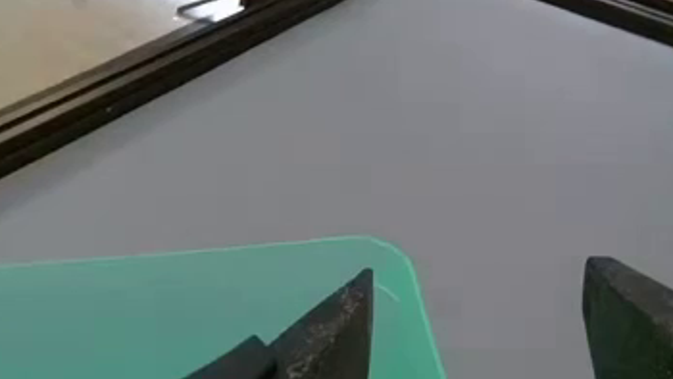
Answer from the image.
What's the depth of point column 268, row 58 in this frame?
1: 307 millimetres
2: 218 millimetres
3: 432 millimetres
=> 3
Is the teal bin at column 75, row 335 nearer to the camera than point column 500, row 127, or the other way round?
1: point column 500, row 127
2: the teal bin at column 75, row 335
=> 2
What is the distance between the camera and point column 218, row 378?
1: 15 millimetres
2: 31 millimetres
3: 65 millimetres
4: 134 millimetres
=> 3
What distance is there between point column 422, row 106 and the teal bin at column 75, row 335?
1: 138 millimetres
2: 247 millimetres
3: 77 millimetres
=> 2
